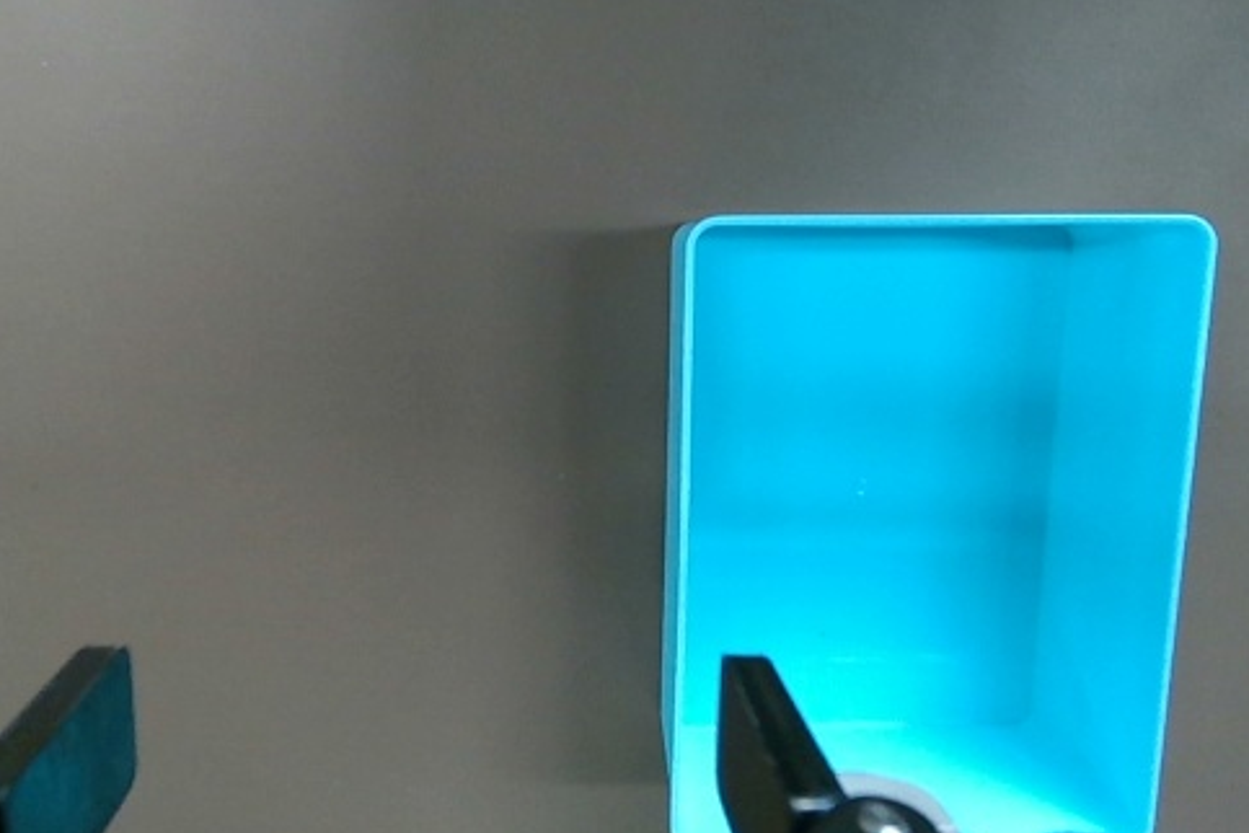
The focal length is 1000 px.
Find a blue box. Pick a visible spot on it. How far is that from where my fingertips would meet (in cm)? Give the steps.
Where the fingertips would meet: at (434, 676), depth ≈ 16.4 cm
Blue box: at (1131, 518), depth ≈ 51.4 cm
Forward = object depth - fingertip depth = 51.4 - 16.4 = 35.0 cm
Right of the fingertips ≈ 33.8 cm
Down from the fingertips ≈ 4.8 cm
Distance = √(forward² + right² + down²) = √(35.0² + 33.8² + 4.8²) = 48.9 cm
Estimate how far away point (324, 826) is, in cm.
60.3
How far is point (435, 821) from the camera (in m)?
0.601
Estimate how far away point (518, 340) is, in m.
0.560
